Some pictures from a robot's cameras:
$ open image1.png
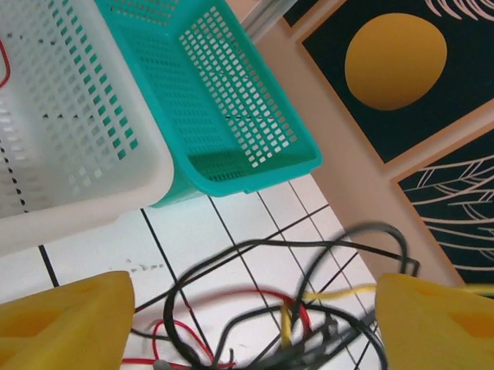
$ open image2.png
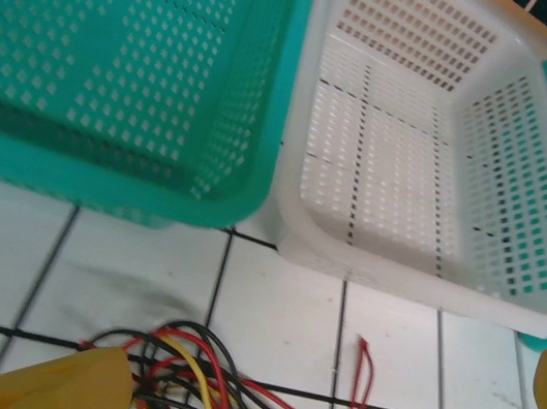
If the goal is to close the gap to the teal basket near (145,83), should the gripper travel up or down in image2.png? Up
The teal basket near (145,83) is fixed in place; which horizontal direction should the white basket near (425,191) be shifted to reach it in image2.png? Left
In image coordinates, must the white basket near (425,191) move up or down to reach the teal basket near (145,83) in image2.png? Up
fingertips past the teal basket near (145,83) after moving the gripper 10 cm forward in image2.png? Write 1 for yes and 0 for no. 0
